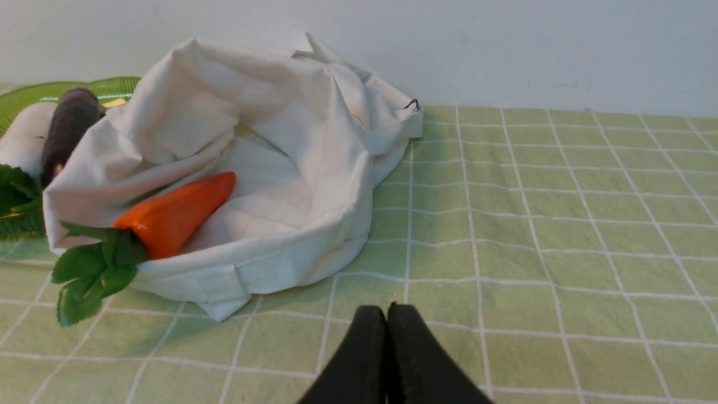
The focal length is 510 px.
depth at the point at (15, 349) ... 294 millimetres
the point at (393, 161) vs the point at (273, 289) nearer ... the point at (273, 289)
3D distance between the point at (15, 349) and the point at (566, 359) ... 318 millimetres
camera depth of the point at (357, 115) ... 435 millimetres
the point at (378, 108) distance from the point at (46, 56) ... 389 millimetres
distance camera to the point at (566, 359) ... 295 millimetres
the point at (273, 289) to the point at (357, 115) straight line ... 181 millimetres
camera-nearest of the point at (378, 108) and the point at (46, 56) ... the point at (378, 108)
